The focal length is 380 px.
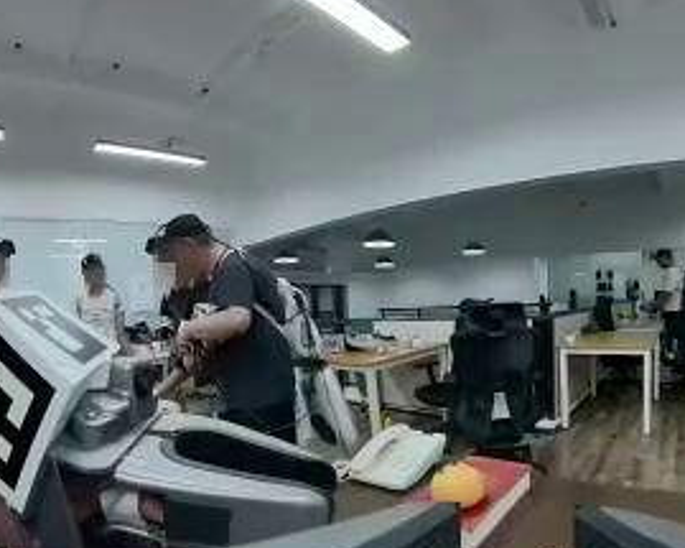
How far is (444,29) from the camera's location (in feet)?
10.36

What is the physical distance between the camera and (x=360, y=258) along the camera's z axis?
6519 mm

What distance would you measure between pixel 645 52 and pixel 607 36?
0.36m

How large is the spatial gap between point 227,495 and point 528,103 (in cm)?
352.3

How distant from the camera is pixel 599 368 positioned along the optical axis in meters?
3.38

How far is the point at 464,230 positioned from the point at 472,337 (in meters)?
4.07

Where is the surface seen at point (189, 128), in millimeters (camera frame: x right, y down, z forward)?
(-2032, -1834, 5208)

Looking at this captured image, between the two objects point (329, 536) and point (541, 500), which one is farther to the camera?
point (541, 500)

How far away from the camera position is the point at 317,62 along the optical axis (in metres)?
3.88

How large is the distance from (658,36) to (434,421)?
3.68 meters

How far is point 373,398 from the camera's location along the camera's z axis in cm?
294.0

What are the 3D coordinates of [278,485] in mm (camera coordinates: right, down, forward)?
(-36, 97, 176)

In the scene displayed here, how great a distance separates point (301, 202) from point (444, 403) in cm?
319.4

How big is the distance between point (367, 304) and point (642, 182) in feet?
15.64

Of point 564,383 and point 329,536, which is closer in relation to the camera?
point 329,536

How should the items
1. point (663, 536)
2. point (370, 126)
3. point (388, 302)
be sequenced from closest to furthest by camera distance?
point (663, 536) < point (370, 126) < point (388, 302)

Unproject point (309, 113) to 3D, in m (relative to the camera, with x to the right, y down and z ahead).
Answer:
(-0.483, -1.963, 4.938)

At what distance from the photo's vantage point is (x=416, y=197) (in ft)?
12.34

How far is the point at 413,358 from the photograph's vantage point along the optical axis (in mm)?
2986

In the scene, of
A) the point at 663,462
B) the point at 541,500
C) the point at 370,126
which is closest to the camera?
the point at 541,500

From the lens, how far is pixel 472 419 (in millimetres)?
1970

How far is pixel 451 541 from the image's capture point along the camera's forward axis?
87 mm

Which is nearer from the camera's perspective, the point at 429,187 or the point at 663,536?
the point at 663,536
